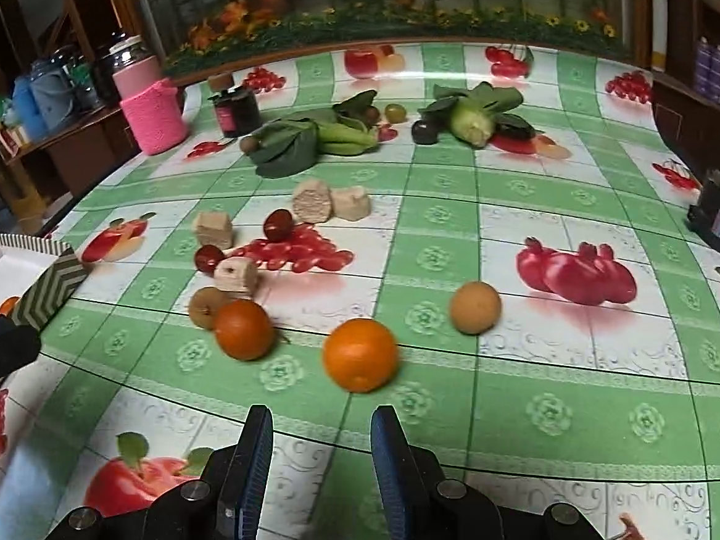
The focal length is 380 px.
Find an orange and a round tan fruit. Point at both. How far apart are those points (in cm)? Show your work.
Orange: pixel (361, 347), depth ≈ 16.1 cm
Round tan fruit: pixel (474, 305), depth ≈ 17.4 cm
Gap across the image ≈ 6.1 cm
Depth gap = 17.4 - 16.1 = 1.3 cm
Distance = √(gap across the image² + depth gap²) = √(6.1² + 1.3²) = 6.2 cm
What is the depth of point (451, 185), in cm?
28.2
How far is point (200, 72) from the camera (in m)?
1.146
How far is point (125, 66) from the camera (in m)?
0.393
